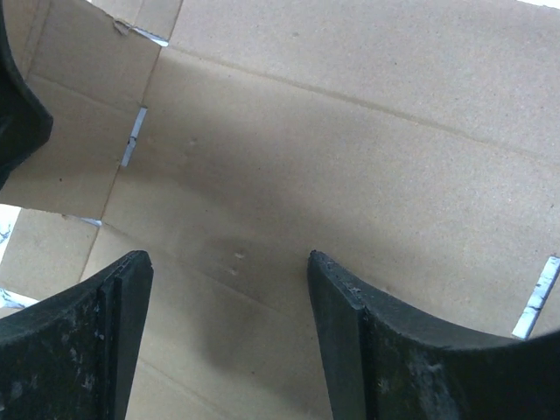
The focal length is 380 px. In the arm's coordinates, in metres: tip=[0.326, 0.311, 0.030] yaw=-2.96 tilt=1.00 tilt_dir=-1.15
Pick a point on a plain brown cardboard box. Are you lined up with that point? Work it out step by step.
Plain brown cardboard box: pixel (378, 131)
Where the gripper would land if lowered straight down: (243, 258)
Error right in the picture ≈ 0.057 m
Error up in the picture ≈ 0.050 m
Picture right, in the arm's axes = (cos(yaw), sin(yaw)) = (cos(-2.96), sin(-2.96)) = (-0.984, -0.181)
Picture up, in the arm's axes = (-sin(yaw), cos(yaw)) = (0.181, -0.984)
Move = error right × picture right + error up × picture up = 0.057 × (-0.984, -0.181) + 0.050 × (0.181, -0.984) = (-0.047, -0.060) m
New position = tip + move = (0.326, 0.311) + (-0.047, -0.060) = (0.279, 0.251) m
Distance to move = √((-0.047)² + (-0.060)²) = 0.076 m
Lined up (within 0.02 m)? 0.076 ≥ 0.02, so no
